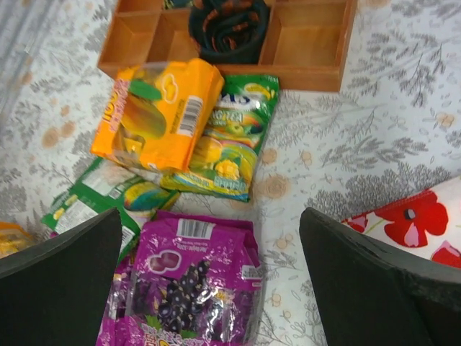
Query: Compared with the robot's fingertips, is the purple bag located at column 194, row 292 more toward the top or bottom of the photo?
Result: bottom
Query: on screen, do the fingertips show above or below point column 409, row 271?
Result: above
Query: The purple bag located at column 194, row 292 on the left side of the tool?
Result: yes
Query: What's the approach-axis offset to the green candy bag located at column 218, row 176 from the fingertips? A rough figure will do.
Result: 15 centimetres
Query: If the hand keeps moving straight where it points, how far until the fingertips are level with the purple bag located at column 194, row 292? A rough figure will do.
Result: 3 centimetres
